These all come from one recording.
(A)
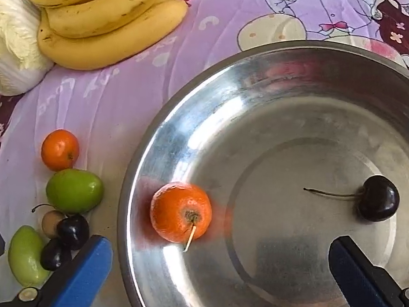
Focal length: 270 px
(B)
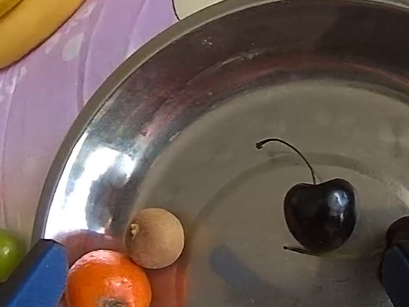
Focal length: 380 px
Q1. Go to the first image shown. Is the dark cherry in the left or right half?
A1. left

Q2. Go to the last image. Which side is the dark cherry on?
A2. right

